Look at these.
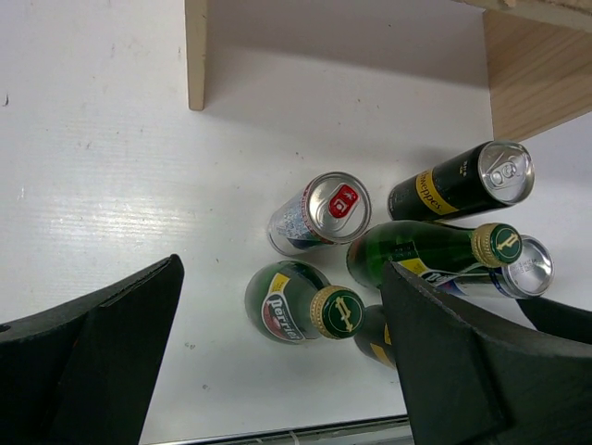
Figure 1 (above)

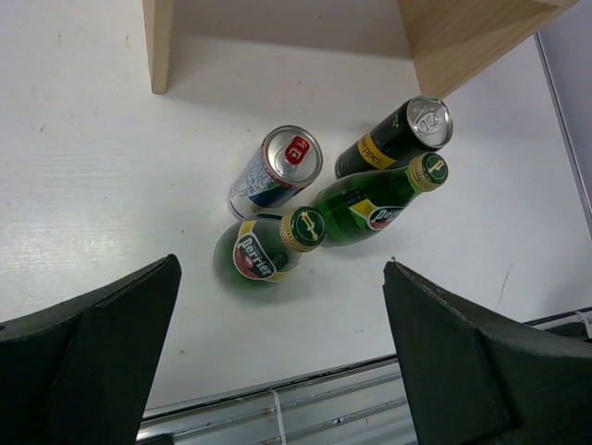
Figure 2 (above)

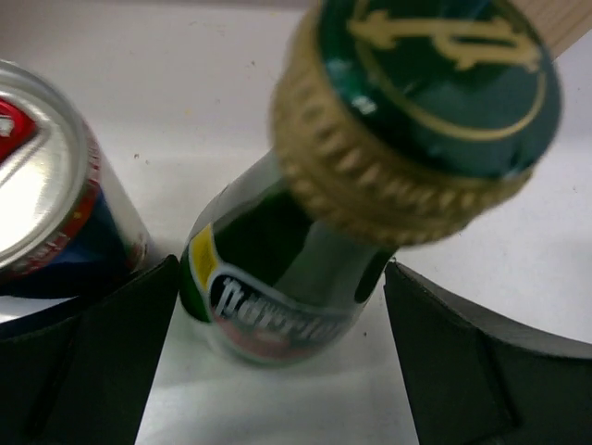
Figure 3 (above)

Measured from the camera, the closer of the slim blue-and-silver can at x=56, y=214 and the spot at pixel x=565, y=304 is the slim blue-and-silver can at x=56, y=214.
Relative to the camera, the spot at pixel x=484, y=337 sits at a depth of 7cm.
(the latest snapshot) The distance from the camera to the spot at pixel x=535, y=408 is 6cm.
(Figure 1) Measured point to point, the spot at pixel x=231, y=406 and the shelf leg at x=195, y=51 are 31cm apart.
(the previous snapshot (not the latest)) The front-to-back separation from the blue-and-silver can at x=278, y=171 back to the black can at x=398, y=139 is 6cm.
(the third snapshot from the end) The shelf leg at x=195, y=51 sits 27cm from the camera.
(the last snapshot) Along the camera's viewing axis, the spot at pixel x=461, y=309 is 9cm out.
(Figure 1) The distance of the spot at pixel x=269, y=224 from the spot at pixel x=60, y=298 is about 20cm.
